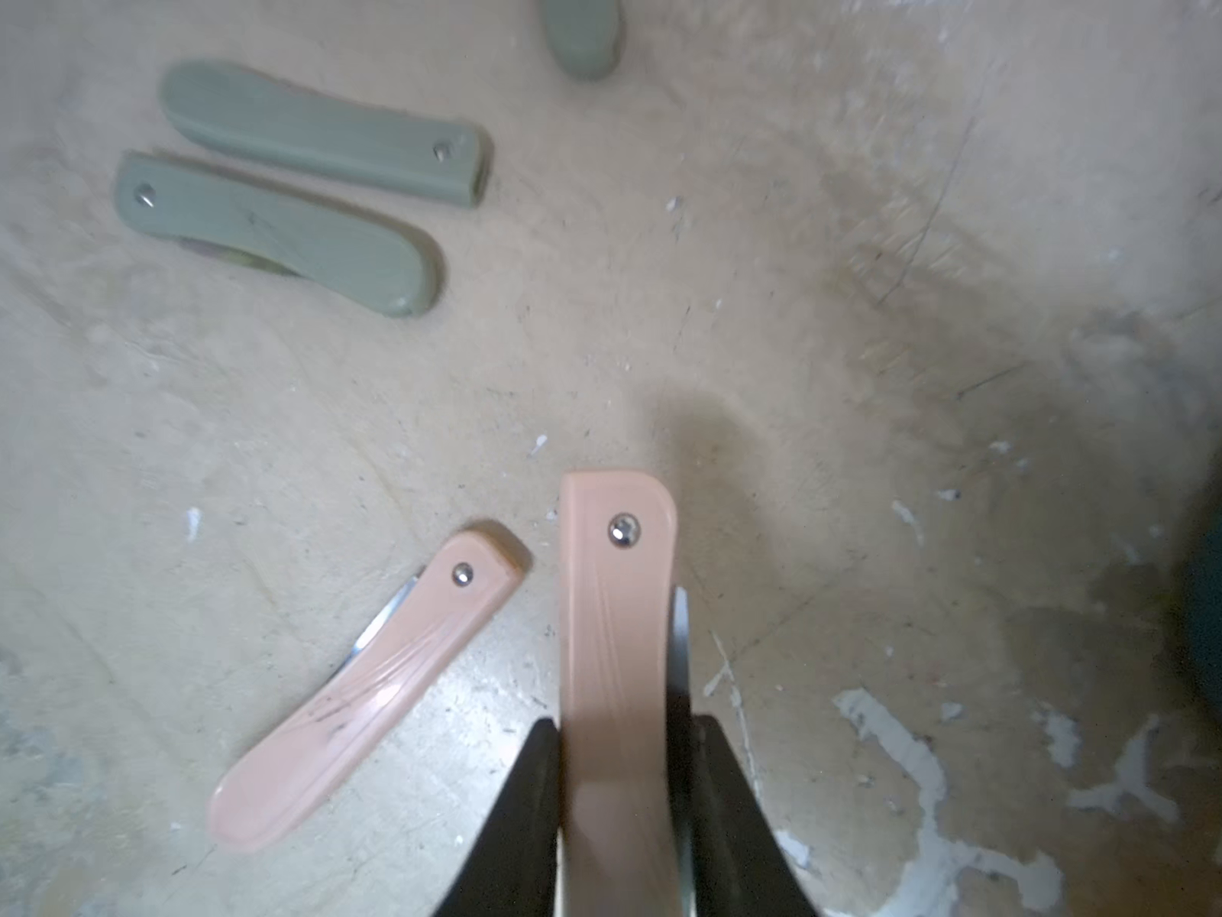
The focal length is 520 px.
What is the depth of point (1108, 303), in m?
0.148
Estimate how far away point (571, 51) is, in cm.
15.4
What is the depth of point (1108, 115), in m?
0.153
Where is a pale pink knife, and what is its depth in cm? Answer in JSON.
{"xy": [307, 756], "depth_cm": 13.4}
